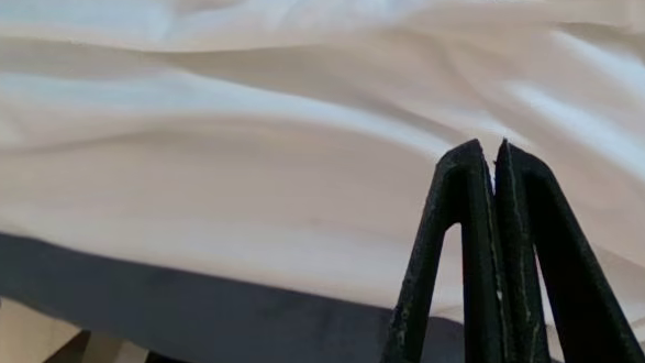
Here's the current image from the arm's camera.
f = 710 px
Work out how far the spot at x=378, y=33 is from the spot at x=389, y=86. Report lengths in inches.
1.0

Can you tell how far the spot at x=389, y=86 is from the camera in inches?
12.7

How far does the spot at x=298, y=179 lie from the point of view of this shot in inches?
13.6

